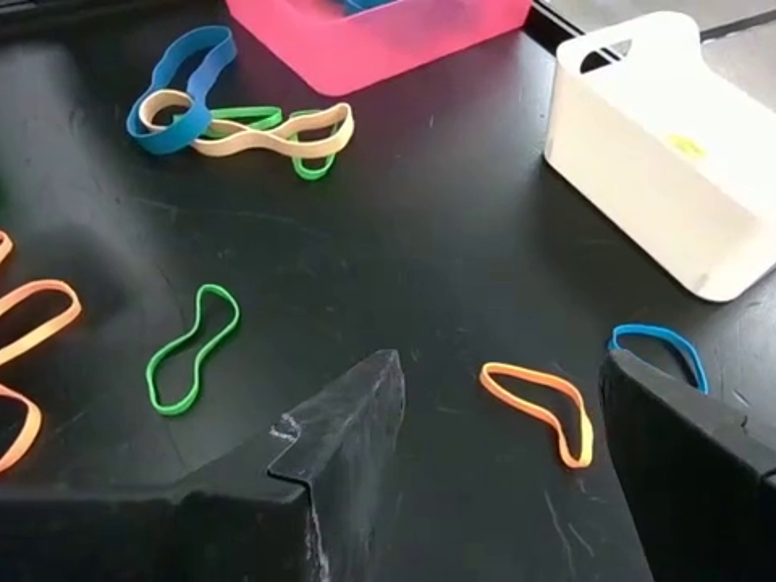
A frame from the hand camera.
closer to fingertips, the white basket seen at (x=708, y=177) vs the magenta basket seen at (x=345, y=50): white basket
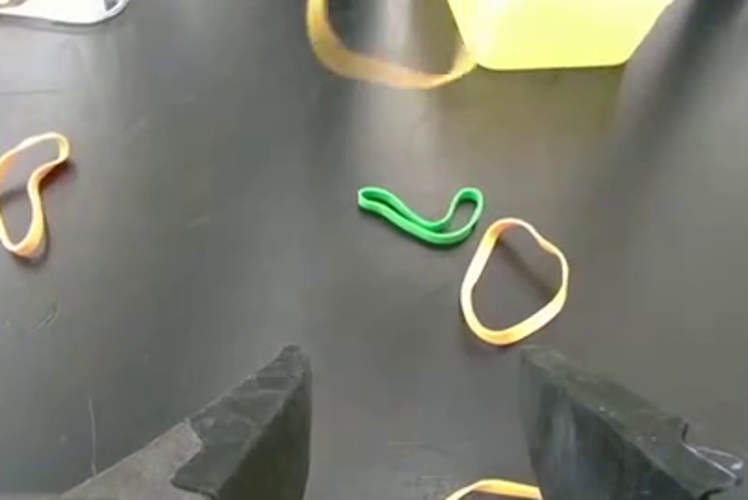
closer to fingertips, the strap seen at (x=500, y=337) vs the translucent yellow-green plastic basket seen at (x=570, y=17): strap
